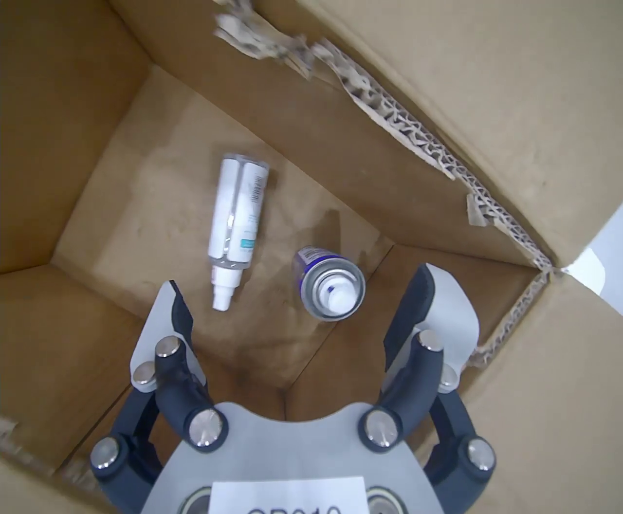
(1) How far is the can near column 328, row 287 from me, looking through this camera?
Solution: about 16.2 cm
(2) How far does the white spray bottle near column 236, row 214 lie from the point of view of this shot?
Solution: about 20.6 cm
(3) How far is the white spray bottle near column 236, row 214 from the can near column 328, row 287?
Solution: about 10.5 cm
(4) Between the spot at column 107, row 243 and the spot at column 62, row 365, which is further from where the shot was taken?
Solution: the spot at column 107, row 243
(5) Say the depth of the spot at column 436, row 137.
Solution: about 9.4 cm
(6) whether the spot at column 196, row 250 is farther from the viewer than the spot at column 483, row 245
Yes or no?
Solution: yes
(7) Estimate the distance that separates the spot at column 373, row 321 and the spot at column 62, row 365.
Solution: about 24.9 cm
